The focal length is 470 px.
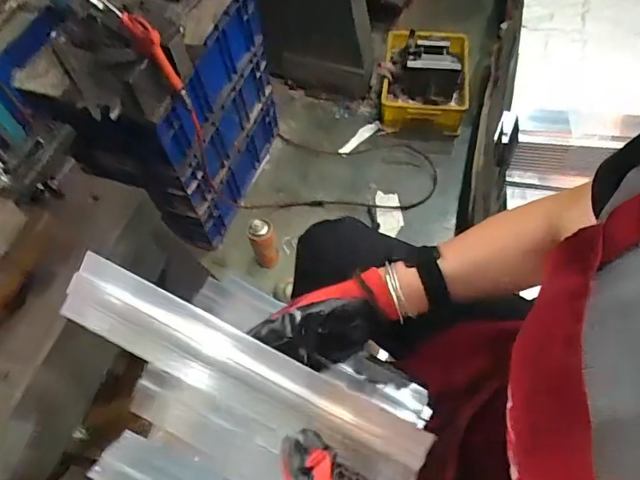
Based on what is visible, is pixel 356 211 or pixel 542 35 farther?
pixel 356 211

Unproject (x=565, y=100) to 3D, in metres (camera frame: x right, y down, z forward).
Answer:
(0.501, -0.286, 0.949)

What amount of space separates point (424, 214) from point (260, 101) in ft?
1.879

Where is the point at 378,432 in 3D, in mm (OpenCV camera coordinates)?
(49, 161, 391)

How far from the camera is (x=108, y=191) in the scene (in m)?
0.590

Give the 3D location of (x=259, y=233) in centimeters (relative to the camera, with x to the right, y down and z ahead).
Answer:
(-15.1, -1.7, 118.3)

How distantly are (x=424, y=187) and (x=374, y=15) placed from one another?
68.1 cm

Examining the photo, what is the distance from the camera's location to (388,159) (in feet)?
4.760

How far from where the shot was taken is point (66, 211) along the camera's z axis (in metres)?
0.583

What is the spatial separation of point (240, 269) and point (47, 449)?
2.749 feet

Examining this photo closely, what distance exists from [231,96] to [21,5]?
1.272 m

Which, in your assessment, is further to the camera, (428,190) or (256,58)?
(428,190)

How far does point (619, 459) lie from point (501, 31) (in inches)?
63.25

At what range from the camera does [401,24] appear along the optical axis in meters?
1.857

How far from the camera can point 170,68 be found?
862mm

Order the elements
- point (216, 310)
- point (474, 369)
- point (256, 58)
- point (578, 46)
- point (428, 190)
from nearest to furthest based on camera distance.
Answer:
point (474, 369)
point (216, 310)
point (578, 46)
point (256, 58)
point (428, 190)

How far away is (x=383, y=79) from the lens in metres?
1.511

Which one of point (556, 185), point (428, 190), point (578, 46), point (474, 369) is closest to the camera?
point (474, 369)

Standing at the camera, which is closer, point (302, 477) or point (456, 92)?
point (302, 477)

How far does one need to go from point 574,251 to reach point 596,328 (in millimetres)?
60

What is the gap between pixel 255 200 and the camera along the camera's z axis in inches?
54.55

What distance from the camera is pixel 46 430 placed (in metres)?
0.517

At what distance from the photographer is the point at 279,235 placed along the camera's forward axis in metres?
1.394
